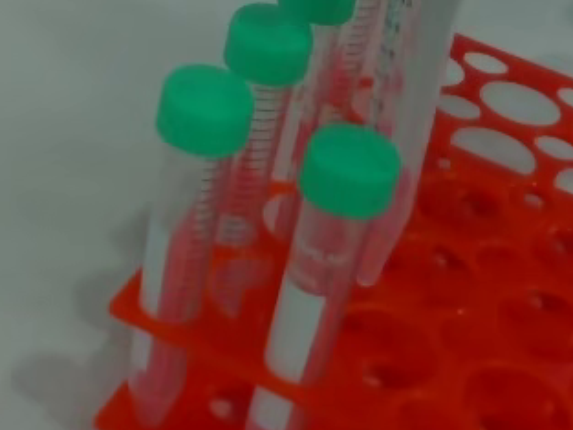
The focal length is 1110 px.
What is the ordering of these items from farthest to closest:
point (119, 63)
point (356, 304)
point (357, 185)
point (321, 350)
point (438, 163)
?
point (119, 63) > point (438, 163) > point (356, 304) > point (321, 350) > point (357, 185)

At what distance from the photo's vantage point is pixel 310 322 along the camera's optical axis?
25.9 cm

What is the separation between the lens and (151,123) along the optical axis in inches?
17.05

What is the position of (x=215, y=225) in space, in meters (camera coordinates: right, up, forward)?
(-0.017, -0.003, 0.268)

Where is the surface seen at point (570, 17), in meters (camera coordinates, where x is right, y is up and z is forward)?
(0.143, 0.099, 0.583)

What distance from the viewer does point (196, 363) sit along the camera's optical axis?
0.316m

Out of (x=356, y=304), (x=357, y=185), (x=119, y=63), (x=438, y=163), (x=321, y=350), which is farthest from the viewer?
(x=119, y=63)

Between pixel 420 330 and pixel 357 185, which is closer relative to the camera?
pixel 357 185

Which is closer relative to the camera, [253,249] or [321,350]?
[321,350]

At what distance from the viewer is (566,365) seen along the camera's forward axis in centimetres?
30.4

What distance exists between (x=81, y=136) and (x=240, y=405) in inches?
5.52

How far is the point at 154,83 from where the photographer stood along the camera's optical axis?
45.4 centimetres

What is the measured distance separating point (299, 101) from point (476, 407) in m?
0.096

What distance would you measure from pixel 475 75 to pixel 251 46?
0.538 ft

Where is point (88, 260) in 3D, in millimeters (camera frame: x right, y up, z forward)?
(-65, -15, 366)

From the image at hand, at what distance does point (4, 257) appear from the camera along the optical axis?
35.8cm

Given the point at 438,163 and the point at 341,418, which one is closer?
the point at 341,418

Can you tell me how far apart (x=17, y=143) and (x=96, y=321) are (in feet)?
0.301

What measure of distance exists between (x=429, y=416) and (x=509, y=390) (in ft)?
0.110

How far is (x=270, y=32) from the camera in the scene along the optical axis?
0.886ft

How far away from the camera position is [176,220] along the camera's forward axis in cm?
26.1

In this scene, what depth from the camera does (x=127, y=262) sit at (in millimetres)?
369

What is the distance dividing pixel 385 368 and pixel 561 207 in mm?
104
